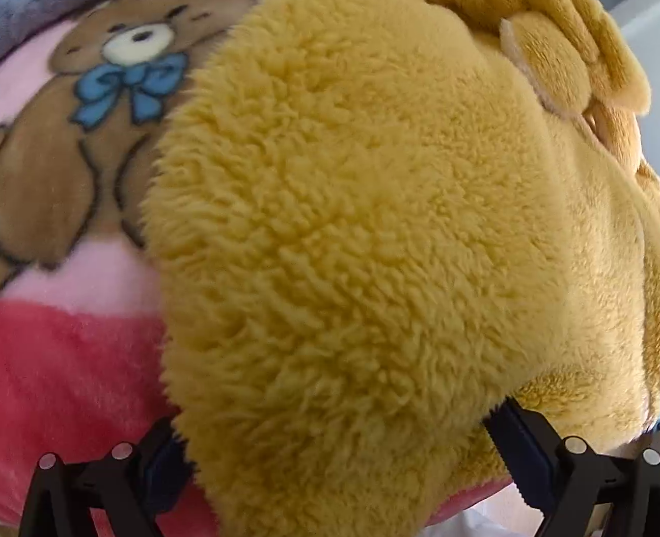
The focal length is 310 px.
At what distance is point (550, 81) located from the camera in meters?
0.139

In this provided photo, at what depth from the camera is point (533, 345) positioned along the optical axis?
7.9cm

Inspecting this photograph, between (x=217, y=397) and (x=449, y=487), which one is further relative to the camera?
(x=449, y=487)

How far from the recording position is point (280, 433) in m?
0.059

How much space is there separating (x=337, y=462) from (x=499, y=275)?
0.208 feet

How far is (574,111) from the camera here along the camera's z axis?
0.487 ft

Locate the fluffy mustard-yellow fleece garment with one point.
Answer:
(382, 241)

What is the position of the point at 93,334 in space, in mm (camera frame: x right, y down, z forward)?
(-75, 18, 77)

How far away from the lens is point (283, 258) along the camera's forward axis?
0.204 ft

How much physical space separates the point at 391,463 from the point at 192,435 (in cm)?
4.8

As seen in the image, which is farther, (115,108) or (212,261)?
(115,108)

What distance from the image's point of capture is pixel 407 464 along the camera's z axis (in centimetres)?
6.6

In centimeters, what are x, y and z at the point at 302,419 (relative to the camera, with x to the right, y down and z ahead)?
(-0.6, 3.1, 5.9)

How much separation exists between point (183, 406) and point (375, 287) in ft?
0.169

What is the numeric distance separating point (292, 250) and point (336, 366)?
0.082 feet

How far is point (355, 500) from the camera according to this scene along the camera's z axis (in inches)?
2.38

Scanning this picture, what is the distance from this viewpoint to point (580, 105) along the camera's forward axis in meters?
0.145
